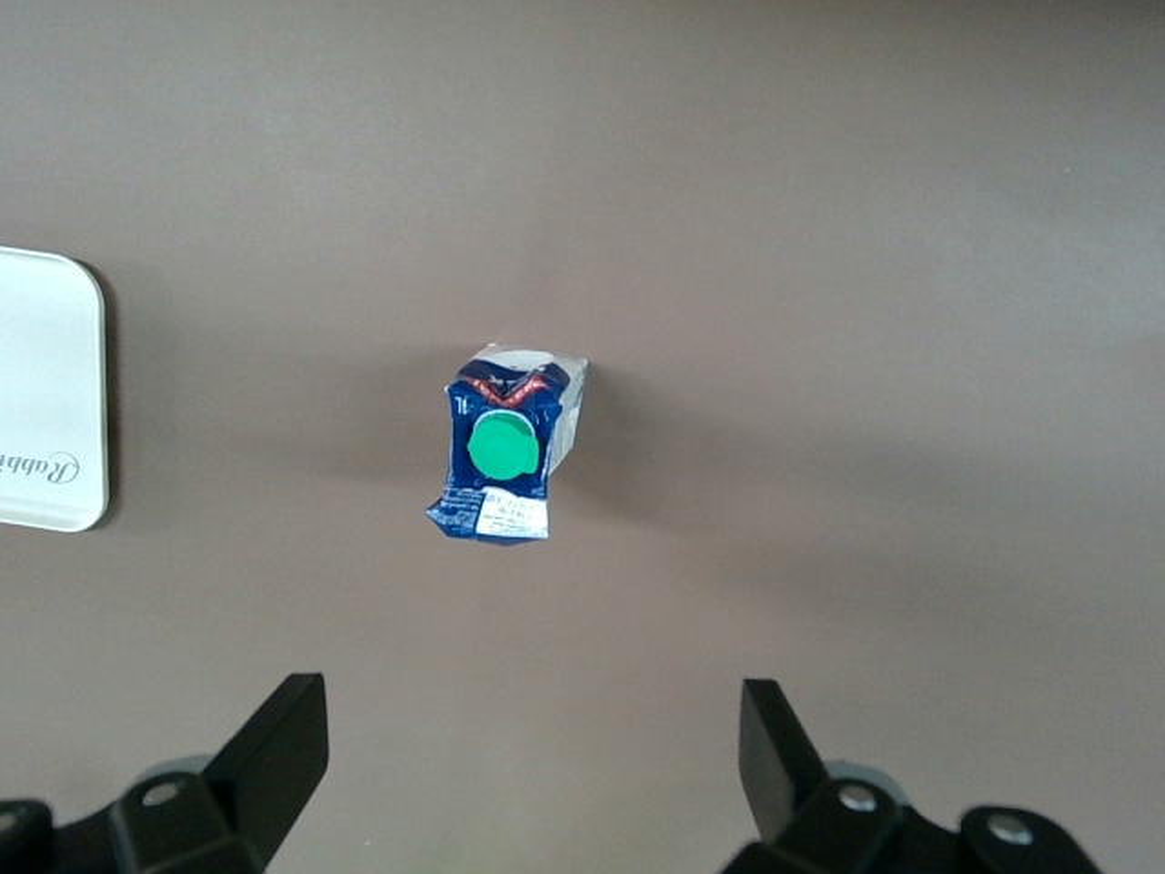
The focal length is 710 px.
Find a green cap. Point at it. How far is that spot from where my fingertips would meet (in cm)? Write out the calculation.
Where the fingertips would meet: at (540, 696), depth ≈ 16.4 cm
Green cap: at (503, 445), depth ≈ 32.5 cm
Ahead = object depth − fingertip depth = 32.5 − 16.4 = 16.1 cm
Right of the fingertips ≈ -2.8 cm
Down from the fingertips ≈ -5.7 cm
Straight-line distance = √(ahead² + right² + down²) = √(16.1² + (-2.8)² + (-5.7)²) = 17.3 cm
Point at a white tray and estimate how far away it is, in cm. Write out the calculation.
Pixel: (55, 477)
Edges: (54, 255), (54, 528)
Size in the image = 528 − 255 = 273 px
True size ≈ 22.1 cm
Depth = focal length × true size ÷ size in the image = 710 × 22.1 ÷ 273 = 57.5 cm
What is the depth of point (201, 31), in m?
0.488
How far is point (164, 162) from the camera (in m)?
0.510
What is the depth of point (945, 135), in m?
0.462
